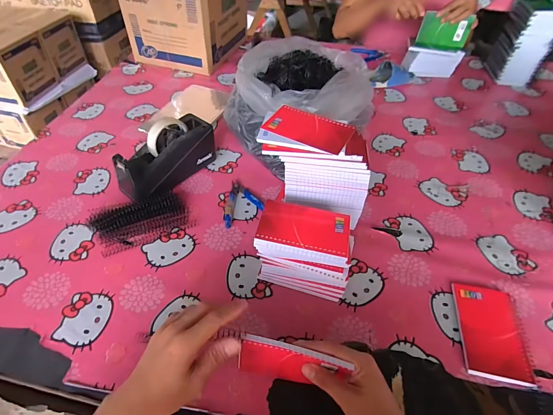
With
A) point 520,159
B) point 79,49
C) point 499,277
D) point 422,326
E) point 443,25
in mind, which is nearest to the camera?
point 422,326

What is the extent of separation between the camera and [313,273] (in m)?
0.482

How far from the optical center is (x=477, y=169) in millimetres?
741

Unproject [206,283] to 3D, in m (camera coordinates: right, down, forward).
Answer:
(-0.114, 0.122, 0.501)

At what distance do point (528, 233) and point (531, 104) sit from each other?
55.4cm

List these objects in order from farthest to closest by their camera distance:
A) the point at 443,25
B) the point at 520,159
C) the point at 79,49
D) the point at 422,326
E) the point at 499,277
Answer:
1. the point at 79,49
2. the point at 443,25
3. the point at 520,159
4. the point at 499,277
5. the point at 422,326

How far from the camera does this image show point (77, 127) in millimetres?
788

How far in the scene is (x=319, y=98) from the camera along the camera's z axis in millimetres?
569

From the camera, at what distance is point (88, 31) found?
7.218 ft

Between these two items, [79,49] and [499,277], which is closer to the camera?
[499,277]

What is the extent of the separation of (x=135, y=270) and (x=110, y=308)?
0.068 metres

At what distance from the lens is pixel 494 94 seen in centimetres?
99.7

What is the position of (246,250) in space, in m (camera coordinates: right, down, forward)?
(-0.055, 0.076, 0.550)

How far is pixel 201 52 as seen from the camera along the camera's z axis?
954 mm

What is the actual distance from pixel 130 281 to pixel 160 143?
10.40 inches

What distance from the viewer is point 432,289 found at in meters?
0.522

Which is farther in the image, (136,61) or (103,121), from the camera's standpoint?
(136,61)

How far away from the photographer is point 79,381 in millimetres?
396

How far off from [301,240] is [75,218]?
440 millimetres

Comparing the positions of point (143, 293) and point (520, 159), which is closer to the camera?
point (143, 293)

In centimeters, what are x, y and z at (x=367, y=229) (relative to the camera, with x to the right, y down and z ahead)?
(16.6, 4.0, 59.5)

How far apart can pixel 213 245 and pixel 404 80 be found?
0.789 m

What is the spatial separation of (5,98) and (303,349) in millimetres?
2194
